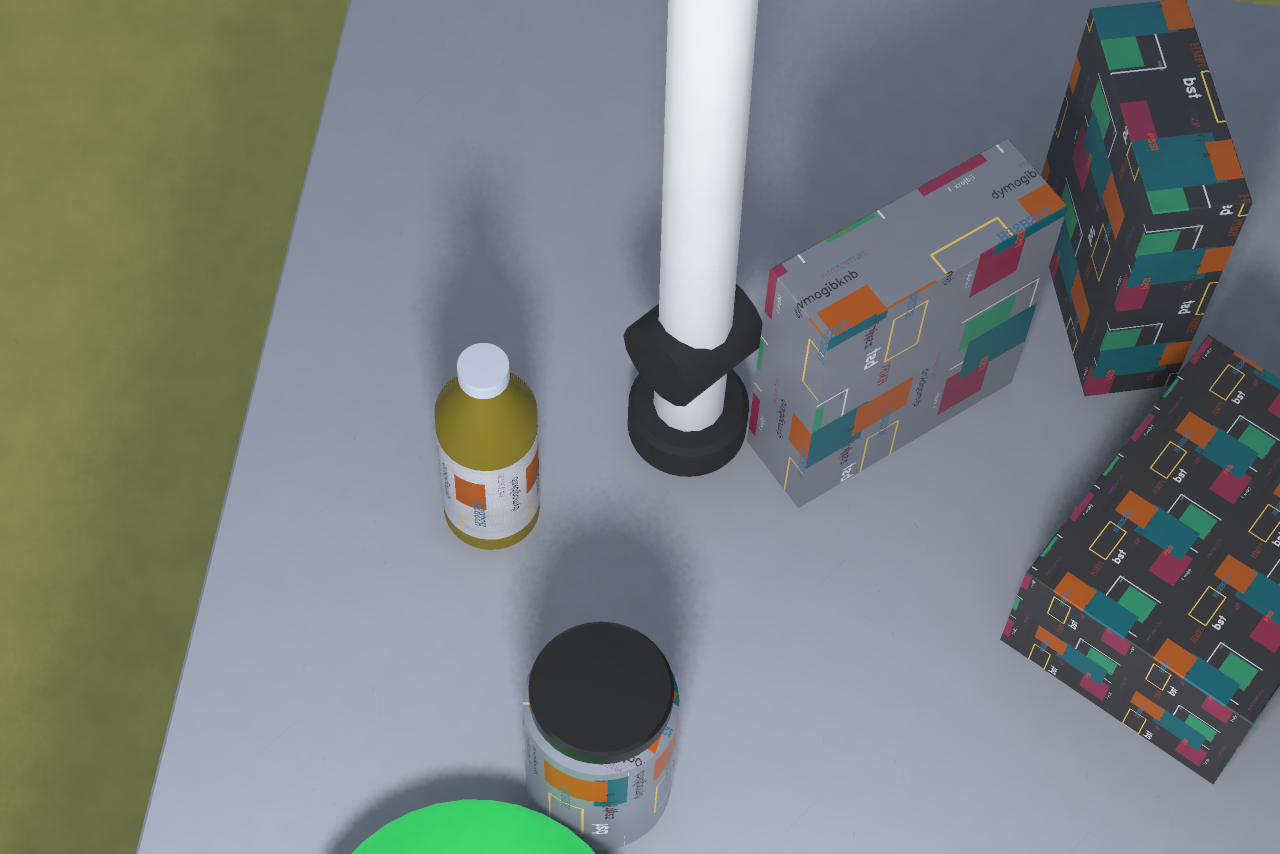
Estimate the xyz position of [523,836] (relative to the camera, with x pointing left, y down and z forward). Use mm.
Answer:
(68, 238, 1416)

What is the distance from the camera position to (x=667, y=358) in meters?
1.455

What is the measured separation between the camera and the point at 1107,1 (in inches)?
69.55

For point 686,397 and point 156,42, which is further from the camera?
point 156,42

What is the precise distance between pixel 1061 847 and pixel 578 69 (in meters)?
0.643

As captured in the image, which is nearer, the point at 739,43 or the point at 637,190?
the point at 739,43

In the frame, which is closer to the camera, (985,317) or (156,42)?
(985,317)

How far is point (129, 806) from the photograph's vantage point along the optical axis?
214.7 centimetres

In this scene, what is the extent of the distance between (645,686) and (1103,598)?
287 mm

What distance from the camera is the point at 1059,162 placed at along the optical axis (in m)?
1.598

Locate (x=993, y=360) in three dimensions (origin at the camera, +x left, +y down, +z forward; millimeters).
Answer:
(-226, -42, 1558)

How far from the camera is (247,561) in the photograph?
1.534m

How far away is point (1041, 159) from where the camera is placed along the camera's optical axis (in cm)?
169.8

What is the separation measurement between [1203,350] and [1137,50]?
19.0 centimetres

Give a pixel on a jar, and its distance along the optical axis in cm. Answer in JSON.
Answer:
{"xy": [600, 733], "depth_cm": 132.3}

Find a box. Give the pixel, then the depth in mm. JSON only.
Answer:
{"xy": [1141, 195], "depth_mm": 1434}

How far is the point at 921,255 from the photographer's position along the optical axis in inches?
55.44

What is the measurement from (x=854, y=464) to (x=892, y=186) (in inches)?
9.09

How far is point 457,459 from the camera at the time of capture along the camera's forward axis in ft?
4.743
